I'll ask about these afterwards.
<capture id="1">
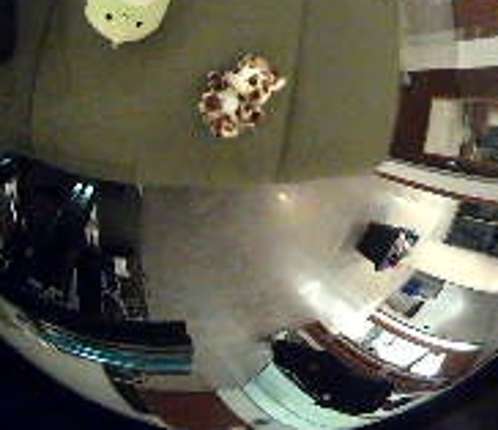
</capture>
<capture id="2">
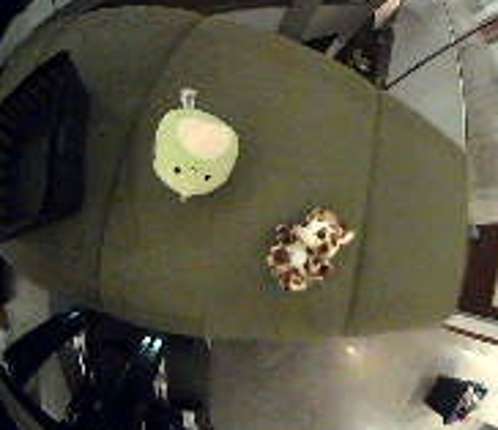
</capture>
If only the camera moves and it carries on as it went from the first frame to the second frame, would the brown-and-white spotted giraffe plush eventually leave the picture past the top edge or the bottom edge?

the bottom edge

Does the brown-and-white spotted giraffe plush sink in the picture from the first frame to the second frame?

yes

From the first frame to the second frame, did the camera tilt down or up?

up

